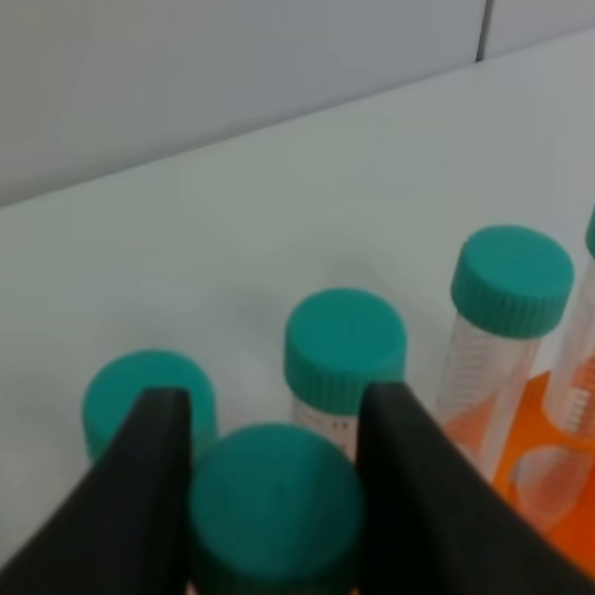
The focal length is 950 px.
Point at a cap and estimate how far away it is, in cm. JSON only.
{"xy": [275, 493], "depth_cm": 10.2}
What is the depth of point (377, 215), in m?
0.388
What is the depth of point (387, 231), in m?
0.381
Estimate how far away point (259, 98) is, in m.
0.429
